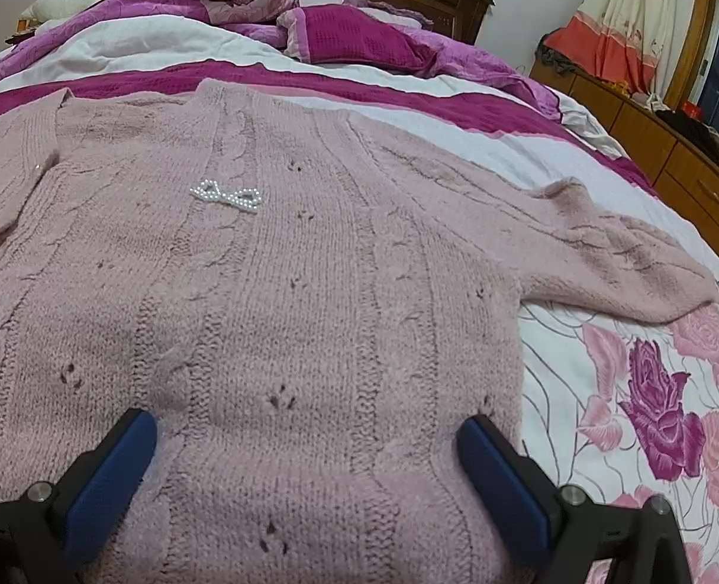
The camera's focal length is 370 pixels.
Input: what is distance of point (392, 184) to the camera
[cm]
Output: around 21.6 cm
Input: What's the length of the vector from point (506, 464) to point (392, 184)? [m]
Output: around 0.174 m
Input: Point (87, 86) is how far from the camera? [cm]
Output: around 27.9 cm
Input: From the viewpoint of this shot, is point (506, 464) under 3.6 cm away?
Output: no
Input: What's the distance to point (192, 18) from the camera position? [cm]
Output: around 46.1 cm
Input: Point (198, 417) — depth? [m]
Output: around 0.095 m
